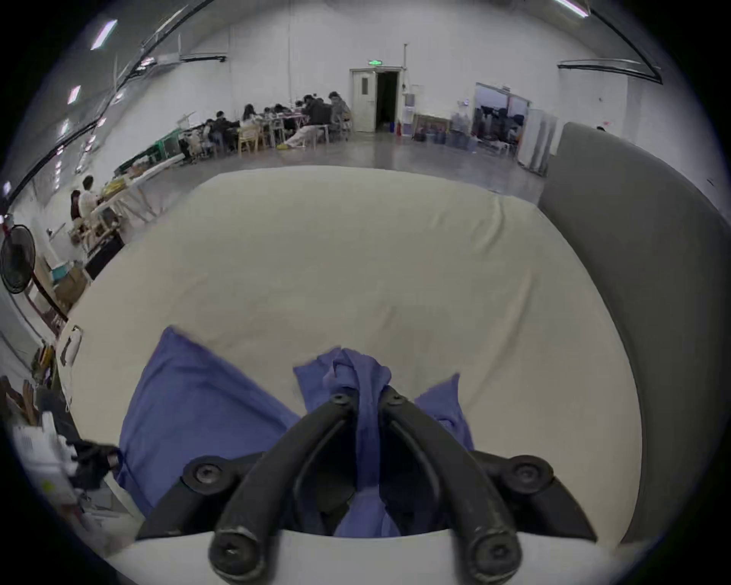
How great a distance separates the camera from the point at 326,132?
3.799 meters

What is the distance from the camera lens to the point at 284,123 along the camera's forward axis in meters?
3.824

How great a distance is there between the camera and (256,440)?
0.534ft

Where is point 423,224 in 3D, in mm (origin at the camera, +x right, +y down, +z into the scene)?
(167, -196, 592)

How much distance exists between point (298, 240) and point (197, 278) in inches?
11.22

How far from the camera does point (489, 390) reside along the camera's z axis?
0.916 feet

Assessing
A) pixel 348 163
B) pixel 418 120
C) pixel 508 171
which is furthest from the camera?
pixel 418 120

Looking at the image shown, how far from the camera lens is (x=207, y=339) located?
0.330 m

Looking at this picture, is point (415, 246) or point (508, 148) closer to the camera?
point (415, 246)

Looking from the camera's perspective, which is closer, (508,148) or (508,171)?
(508,171)

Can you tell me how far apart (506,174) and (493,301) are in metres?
4.642

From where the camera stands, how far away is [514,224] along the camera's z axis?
0.646m

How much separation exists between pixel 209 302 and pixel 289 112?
5.254 metres

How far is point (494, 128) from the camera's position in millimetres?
4504

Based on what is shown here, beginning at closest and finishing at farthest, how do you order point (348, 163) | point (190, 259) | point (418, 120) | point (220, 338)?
1. point (220, 338)
2. point (190, 259)
3. point (348, 163)
4. point (418, 120)

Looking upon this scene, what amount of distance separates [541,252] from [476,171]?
11.737 feet

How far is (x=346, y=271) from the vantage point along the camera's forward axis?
17.80 inches

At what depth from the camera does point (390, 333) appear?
354 mm

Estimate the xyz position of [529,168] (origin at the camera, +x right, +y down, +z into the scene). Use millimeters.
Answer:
(4326, -3281, 4010)

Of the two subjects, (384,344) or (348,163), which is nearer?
(384,344)

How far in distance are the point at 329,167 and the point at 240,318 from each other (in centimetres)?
95.3

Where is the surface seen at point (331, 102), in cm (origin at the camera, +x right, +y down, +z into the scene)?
(-73.2, -415.8, 348.9)

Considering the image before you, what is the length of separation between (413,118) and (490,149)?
2.692 m
